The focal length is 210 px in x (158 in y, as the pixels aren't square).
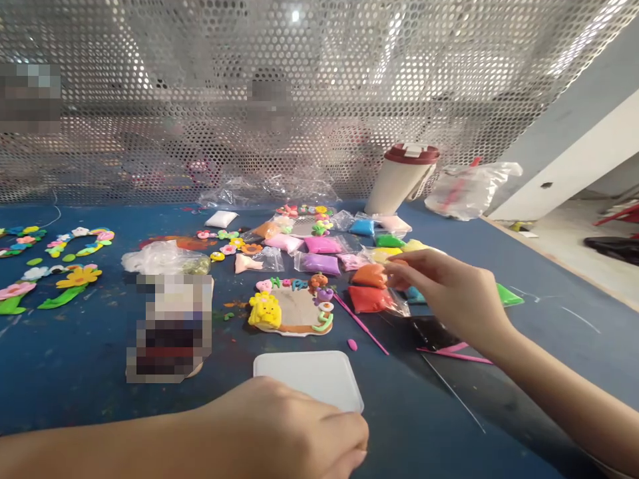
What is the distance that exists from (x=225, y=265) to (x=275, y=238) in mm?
113

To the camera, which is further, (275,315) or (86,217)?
(86,217)

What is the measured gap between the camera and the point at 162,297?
0.801 feet

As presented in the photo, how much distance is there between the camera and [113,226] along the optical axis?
379mm

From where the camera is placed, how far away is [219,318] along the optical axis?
267mm

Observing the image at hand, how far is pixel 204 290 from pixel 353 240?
1.011 ft

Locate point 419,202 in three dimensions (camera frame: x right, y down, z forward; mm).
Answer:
(256, -130, 641)

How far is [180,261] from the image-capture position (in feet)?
0.983

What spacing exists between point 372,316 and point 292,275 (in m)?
0.135

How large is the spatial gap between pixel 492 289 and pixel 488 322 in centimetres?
3.8

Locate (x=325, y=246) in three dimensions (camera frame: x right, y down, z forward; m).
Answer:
(0.008, 0.017, 0.408)

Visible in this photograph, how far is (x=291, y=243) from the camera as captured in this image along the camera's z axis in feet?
1.290

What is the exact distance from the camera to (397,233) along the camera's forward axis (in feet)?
1.584

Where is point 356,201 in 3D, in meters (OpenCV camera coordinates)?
(0.089, -0.126, 0.569)

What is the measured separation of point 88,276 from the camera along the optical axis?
25.9cm

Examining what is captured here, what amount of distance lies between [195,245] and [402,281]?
35.2 cm

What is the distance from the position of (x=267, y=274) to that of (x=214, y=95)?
88.1 centimetres

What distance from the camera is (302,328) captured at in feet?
0.891

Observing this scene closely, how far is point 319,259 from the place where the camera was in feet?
1.177
